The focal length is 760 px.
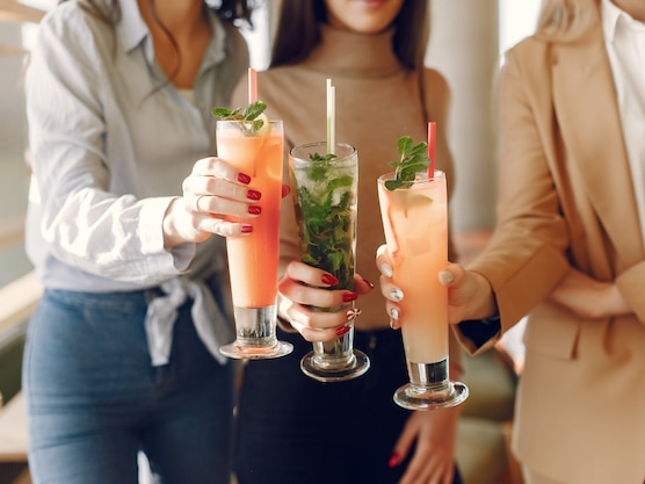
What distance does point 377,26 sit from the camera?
126cm

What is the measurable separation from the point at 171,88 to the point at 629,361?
839mm

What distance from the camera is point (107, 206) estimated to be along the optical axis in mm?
1011

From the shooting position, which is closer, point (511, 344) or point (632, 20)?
point (632, 20)

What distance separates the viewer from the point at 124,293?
1.20 metres

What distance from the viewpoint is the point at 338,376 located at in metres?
0.96

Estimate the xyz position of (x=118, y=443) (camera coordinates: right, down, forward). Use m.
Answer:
(-0.30, 0.30, 1.15)

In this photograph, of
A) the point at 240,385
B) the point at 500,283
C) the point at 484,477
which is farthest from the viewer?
the point at 484,477

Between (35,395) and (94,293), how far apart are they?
6.8 inches

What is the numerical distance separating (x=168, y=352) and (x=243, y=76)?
1.52 feet

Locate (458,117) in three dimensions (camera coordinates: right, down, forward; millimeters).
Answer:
(528, -481, 2954)

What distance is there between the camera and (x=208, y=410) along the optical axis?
1.29 m

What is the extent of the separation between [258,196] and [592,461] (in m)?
0.74

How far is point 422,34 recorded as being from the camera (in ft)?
4.31

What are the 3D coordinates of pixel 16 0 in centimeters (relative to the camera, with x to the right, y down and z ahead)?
(-46, -36, 115)

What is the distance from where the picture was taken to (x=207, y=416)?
4.22 feet

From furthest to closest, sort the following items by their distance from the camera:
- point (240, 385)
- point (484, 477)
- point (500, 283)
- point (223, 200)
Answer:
point (484, 477), point (240, 385), point (500, 283), point (223, 200)

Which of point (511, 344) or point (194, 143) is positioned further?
point (511, 344)

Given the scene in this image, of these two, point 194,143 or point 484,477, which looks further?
point 484,477

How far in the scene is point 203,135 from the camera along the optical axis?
1202 mm

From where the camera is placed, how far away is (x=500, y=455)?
2505mm

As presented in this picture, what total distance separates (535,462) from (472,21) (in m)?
1.58

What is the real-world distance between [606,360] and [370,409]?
38 centimetres
